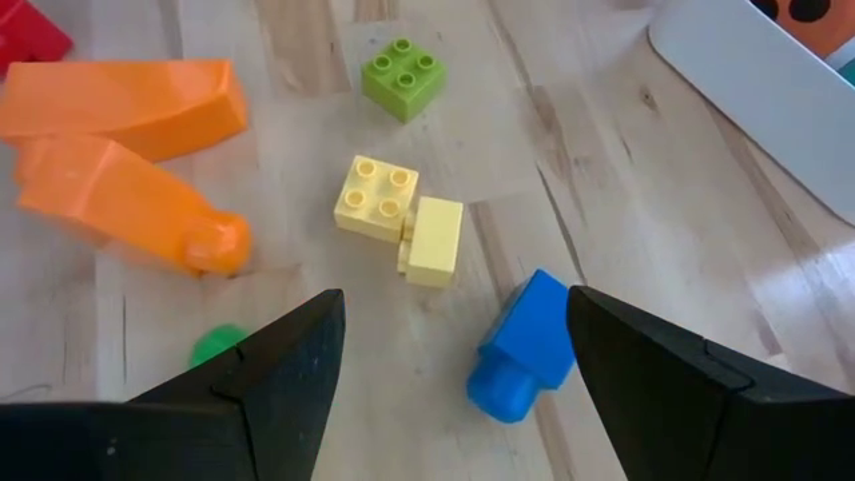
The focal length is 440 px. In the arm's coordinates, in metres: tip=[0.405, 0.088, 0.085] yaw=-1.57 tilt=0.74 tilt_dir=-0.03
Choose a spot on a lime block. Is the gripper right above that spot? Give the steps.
Lime block: pixel (405, 74)
Where the gripper would land: (444, 357)
Error right in the image ~ -0.020 m
Error up in the image ~ 0.137 m
Image right, in the arm's axes = (cos(yaw), sin(yaw)) = (cos(-1.57), sin(-1.57)) = (0.001, -1.000)
Image up, in the arm's axes = (-sin(yaw), cos(yaw)) = (1.000, 0.001)
Move = error right * image right + error up * image up = -0.020 * (0.001, -1.000) + 0.137 * (1.000, 0.001) = (0.137, 0.020) m
Goal = tip + move = (0.405, 0.088) + (0.137, 0.020) = (0.542, 0.108) m
Length of the move = sqrt(0.137**2 + 0.020**2) = 0.138 m
Lined up (within 0.02 m)? 0.138 >= 0.02, so no
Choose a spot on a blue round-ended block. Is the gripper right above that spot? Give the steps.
Blue round-ended block: pixel (524, 345)
Where the gripper would land: (444, 357)
Error right in the image ~ 0.029 m
Error up in the image ~ 0.001 m
Image right, in the arm's axes = (cos(yaw), sin(yaw)) = (cos(-1.57), sin(-1.57)) = (0.001, -1.000)
Image up, in the arm's axes = (-sin(yaw), cos(yaw)) = (1.000, 0.001)
Move = error right * image right + error up * image up = 0.029 * (0.001, -1.000) + 0.001 * (1.000, 0.001) = (0.001, -0.029) m
Goal = tip + move = (0.405, 0.088) + (0.001, -0.029) = (0.406, 0.059) m
Length of the move = sqrt(0.001**2 + (-0.029)**2) = 0.029 m
Lined up (within 0.02 m)? 0.029 >= 0.02, so no
